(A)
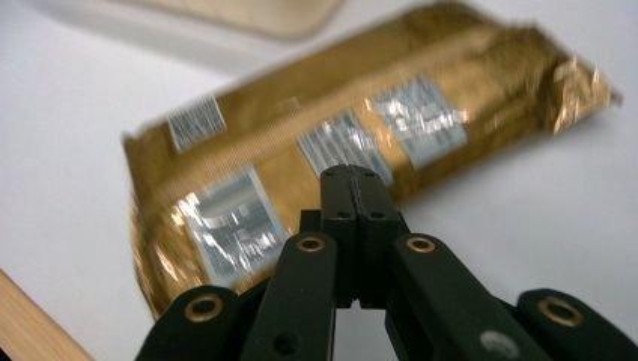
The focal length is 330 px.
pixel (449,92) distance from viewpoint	132 mm
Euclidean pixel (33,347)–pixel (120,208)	60 mm
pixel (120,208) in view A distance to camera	152 mm
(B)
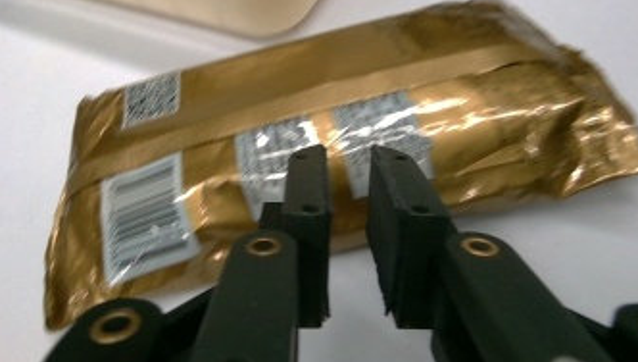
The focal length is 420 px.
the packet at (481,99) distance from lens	124 mm
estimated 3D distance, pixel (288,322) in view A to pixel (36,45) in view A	284 mm
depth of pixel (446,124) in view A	128 mm
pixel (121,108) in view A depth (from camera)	183 mm
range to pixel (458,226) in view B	131 mm
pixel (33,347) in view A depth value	127 mm
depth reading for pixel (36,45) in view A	226 mm
